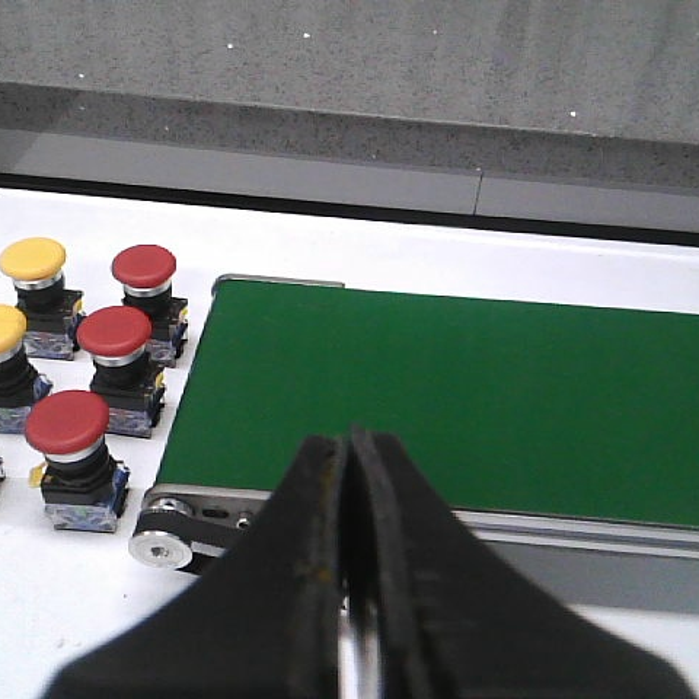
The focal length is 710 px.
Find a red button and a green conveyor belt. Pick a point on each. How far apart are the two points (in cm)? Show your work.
Red button: pixel (66, 423), depth ≈ 33.8 cm
Green conveyor belt: pixel (540, 408), depth ≈ 36.5 cm
Gap in the image plane ≈ 23.1 cm
Depth gap = 36.5 - 33.8 = 2.7 cm
Total distance = √(gap in the image plane² + depth gap²) = √(23.1² + 2.7²) = 23.3 cm
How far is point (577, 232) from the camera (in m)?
0.61
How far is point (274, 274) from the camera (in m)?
0.55
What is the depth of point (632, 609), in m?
0.36
